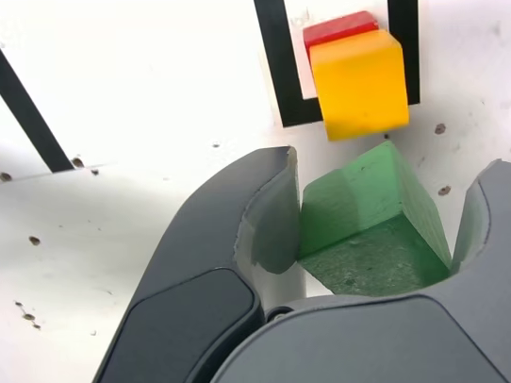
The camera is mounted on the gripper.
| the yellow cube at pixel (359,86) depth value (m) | 0.17 |
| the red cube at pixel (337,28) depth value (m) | 0.20 |
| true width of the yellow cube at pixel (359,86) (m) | 0.04 |
